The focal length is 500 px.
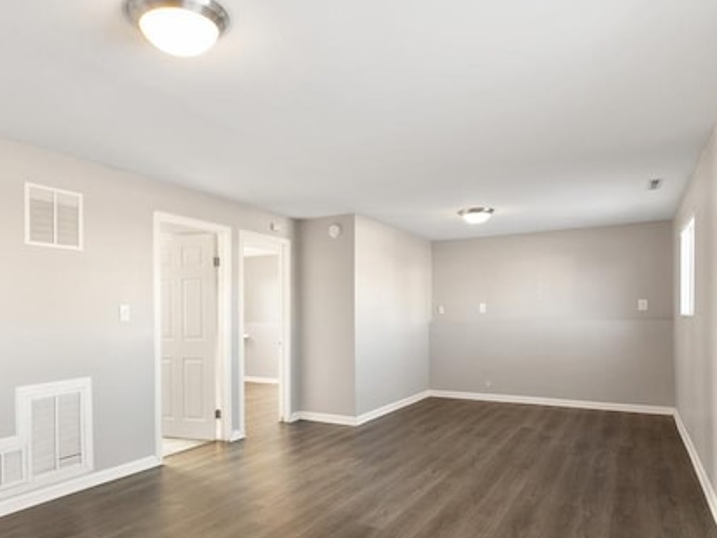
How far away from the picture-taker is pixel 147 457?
400 cm

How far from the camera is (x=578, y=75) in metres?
2.58

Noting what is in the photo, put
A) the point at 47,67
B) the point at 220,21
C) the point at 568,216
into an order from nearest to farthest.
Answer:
the point at 220,21 → the point at 47,67 → the point at 568,216

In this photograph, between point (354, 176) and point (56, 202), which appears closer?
point (56, 202)

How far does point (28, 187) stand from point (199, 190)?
5.03 ft

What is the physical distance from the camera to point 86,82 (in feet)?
8.16

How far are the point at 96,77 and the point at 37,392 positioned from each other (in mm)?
2136

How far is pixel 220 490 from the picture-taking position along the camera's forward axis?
3.51m

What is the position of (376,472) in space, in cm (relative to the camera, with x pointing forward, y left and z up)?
(398, -14, -166)

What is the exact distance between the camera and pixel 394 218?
6.20 m

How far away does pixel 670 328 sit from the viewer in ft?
21.0

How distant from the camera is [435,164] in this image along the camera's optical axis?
4.01 metres

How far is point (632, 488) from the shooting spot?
12.0 ft

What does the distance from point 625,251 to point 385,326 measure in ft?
10.7

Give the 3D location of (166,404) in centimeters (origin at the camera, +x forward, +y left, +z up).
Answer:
(517, 207, -146)

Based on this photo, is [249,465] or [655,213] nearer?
[249,465]

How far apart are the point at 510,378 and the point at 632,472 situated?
3211mm

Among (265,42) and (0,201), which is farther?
(0,201)

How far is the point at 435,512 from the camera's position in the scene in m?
3.18

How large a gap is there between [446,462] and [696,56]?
129 inches

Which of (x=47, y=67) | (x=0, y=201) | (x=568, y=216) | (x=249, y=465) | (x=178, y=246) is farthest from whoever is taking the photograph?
(x=568, y=216)

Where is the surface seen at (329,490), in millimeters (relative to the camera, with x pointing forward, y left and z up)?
(3549, 217, -1616)

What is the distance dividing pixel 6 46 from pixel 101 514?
2685 millimetres
